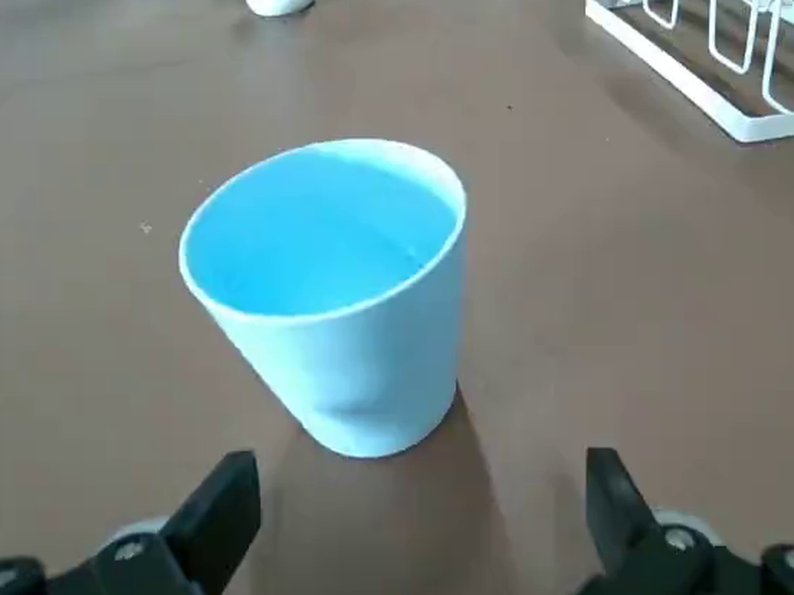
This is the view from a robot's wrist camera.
delta to the blue cup near x=320, y=256 (gripper frame): Left by 1.6 inches, then up by 2.0 inches, then forward by 1.8 inches.
